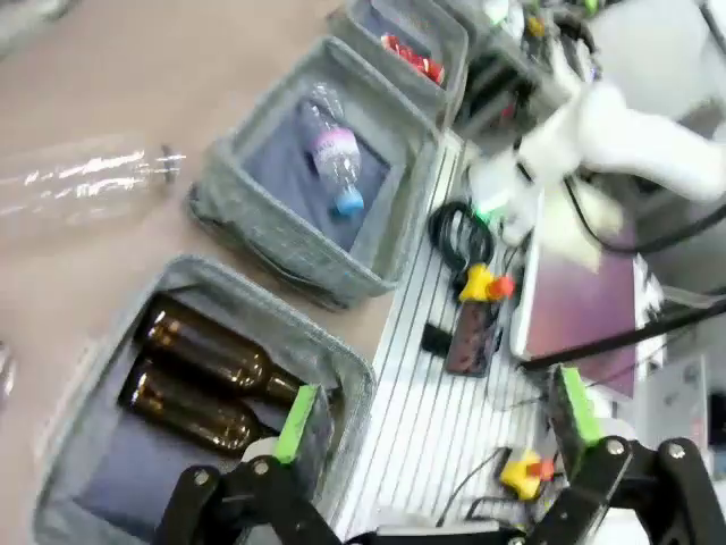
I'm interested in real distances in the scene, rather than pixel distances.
The distance of the point at (141, 85) from the point at (342, 329) is about 39 cm.
The distance of the point at (342, 345) from the point at (596, 385) is about 68 cm.
The distance of the point at (322, 116) from the point at (84, 380) is about 44 cm.
The photo places the point at (141, 85) at a depth of 41 cm.
The point at (84, 380) is at a depth of 24 cm.
The photo places the point at (636, 491) at a depth of 8 cm.
The point at (342, 329) lies at roughly 47 cm from the camera.
Relative to the camera, the point at (322, 116) sits at a depth of 53 cm.
